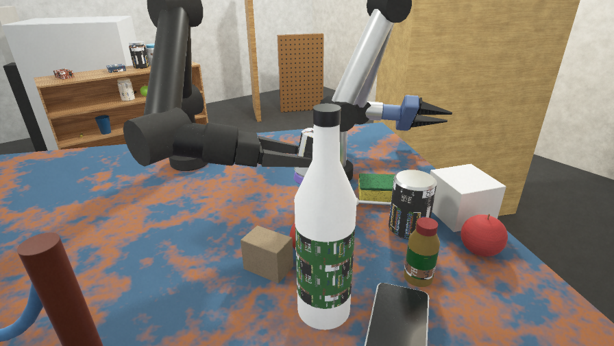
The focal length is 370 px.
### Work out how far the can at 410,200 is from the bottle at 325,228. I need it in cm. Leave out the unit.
26.3

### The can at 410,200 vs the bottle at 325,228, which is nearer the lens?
bottle

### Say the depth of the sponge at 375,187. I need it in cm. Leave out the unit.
77.6

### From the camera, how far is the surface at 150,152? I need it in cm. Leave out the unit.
55.9

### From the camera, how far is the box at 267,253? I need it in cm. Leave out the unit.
56.1

